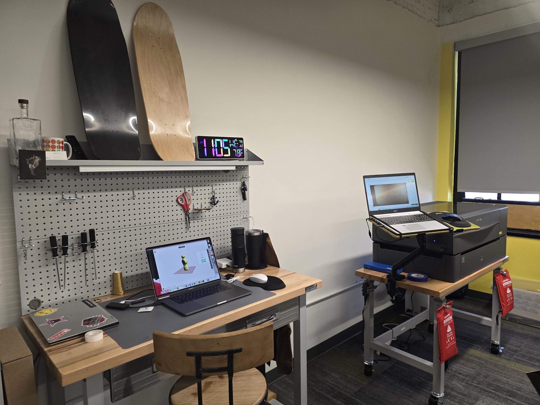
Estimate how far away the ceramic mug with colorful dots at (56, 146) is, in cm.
138.9
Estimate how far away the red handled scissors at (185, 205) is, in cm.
191.0
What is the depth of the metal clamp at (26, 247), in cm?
142.6
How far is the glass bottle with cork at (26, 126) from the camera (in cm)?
136.7
